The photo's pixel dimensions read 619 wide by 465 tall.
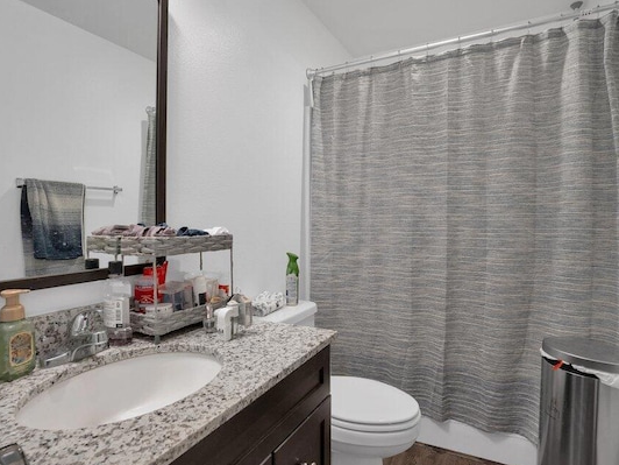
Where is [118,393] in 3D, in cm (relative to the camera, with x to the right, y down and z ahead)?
(-48, 40, 91)

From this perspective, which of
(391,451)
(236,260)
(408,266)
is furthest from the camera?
(408,266)

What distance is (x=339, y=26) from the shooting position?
2.40 meters

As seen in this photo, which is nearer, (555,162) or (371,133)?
(555,162)

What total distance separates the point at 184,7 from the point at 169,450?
55.6 inches

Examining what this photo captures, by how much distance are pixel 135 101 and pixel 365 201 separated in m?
1.31

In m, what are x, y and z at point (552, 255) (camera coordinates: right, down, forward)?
(1.12, 0.11, 1.69)

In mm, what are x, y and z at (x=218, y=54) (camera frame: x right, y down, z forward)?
(-380, -740, 1494)

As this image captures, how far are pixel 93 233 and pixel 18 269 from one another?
206mm

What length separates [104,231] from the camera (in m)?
1.05

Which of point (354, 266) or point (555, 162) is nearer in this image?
point (555, 162)

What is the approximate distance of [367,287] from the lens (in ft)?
6.83

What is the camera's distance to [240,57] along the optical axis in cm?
162

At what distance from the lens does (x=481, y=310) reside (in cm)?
184

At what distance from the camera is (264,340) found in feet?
3.41

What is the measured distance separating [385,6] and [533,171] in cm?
130

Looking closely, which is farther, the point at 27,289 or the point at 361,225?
the point at 361,225

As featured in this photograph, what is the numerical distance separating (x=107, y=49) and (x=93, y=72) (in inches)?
3.8

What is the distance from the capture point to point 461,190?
73.5 inches

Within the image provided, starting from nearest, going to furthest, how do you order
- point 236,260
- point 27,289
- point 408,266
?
1. point 27,289
2. point 236,260
3. point 408,266

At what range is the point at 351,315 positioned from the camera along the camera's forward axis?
2.12m

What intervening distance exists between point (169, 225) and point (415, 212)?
1263mm

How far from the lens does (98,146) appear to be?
1.06m
